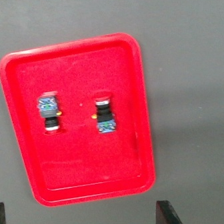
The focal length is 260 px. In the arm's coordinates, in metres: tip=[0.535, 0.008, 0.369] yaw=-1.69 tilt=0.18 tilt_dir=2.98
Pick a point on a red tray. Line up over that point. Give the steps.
Red tray: pixel (139, 90)
Going straight down, the gripper lands at: (94, 102)
Gap right in the image ≈ 0.088 m
Gap up in the image ≈ 0.028 m
Image right, in the arm's axes = (cos(yaw), sin(yaw)) = (cos(-1.69), sin(-1.69)) = (-0.119, -0.993)
Image up, in the arm's axes = (-sin(yaw), cos(yaw)) = (0.993, -0.119)
Move = gap right × image right + gap up × image up = 0.088 × (-0.119, -0.993) + 0.028 × (0.993, -0.119) = (0.017, -0.091) m
Target = tip + move = (0.535, 0.008) + (0.017, -0.091) = (0.552, -0.083) m
Distance to move = √(0.017² + (-0.091)²) = 0.093 m
Lined up already (within 0.02 m)? 0.093 ≥ 0.02, so no
